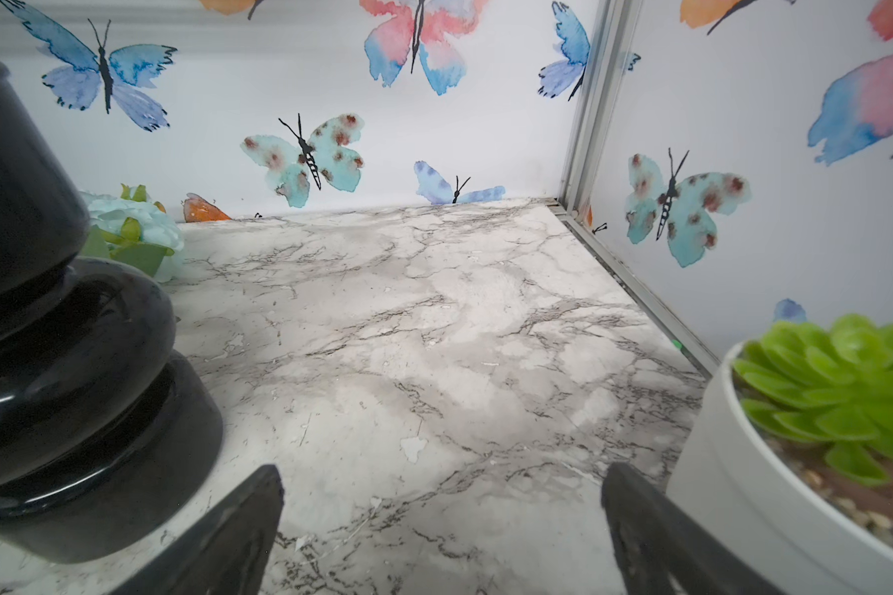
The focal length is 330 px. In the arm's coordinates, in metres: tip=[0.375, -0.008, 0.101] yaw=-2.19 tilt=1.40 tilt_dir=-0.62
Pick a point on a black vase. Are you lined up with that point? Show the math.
Black vase: pixel (88, 422)
Where the gripper would land, going straight down: below the image
Error right in the image ≈ -0.126 m
Error up in the image ≈ 0.024 m
Image right, in the arm's axes = (cos(yaw), sin(yaw)) = (cos(-2.19), sin(-2.19)) = (-0.580, -0.814)
Image up, in the arm's axes = (-sin(yaw), cos(yaw)) = (0.814, -0.580)
Move = error right · image right + error up · image up = -0.126 · (-0.580, -0.814) + 0.024 · (0.814, -0.580) = (0.093, 0.089) m
New position = tip + move = (0.375, -0.008) + (0.093, 0.089) = (0.468, 0.081) m
Distance to move = √(0.093² + 0.089²) = 0.129 m
Lined up (within 0.02 m)? 0.129 ≥ 0.02, so no
